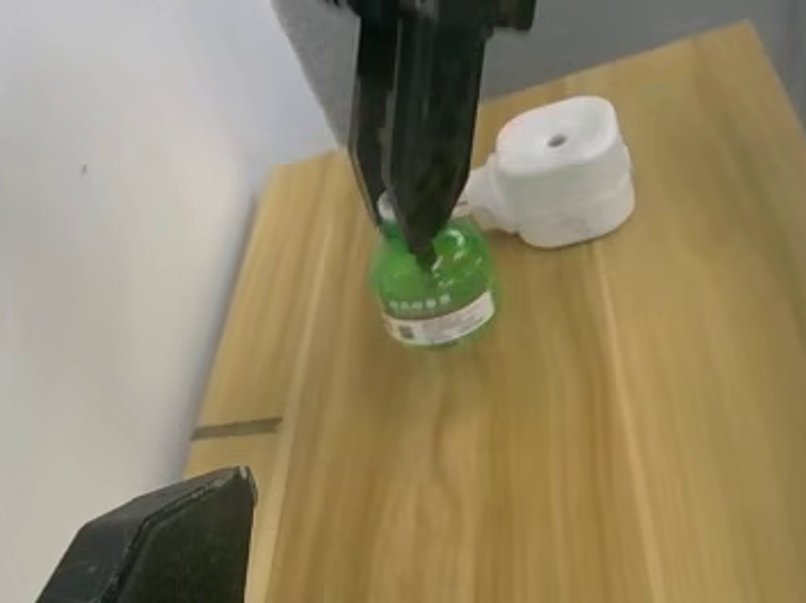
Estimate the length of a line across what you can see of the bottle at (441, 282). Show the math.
True size ≈ 5.0 cm
Edges: (371, 282), (492, 282)
Apparent size = 492 − 371 = 121 px
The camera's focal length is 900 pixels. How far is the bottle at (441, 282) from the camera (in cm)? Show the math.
Depth = focal length × true size ÷ apparent size = 900 × 5.0 ÷ 121 = 37.2 cm
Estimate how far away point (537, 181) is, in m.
0.396
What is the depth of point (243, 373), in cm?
43.2
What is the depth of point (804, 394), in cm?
32.4
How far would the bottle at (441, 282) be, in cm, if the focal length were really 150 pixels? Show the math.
Depth = focal length × true size ÷ apparent size = 150 × 5.0 ÷ 121 = 6.2 cm
